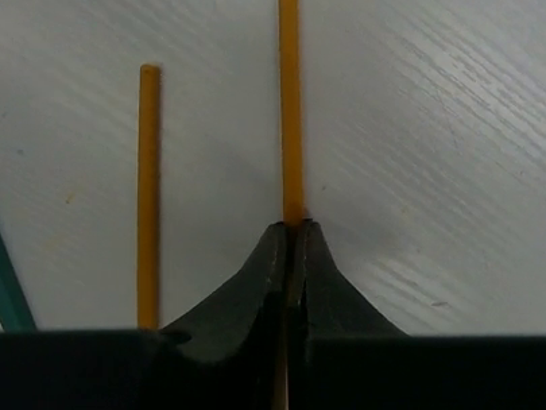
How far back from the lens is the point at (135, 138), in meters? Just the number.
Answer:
0.139
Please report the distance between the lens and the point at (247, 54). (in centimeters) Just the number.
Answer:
13.0
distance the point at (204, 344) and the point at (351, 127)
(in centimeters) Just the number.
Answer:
7.9
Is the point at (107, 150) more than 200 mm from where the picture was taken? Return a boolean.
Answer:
false
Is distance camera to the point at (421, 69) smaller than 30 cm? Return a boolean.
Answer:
true
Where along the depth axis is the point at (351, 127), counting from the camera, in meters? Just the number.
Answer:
0.136
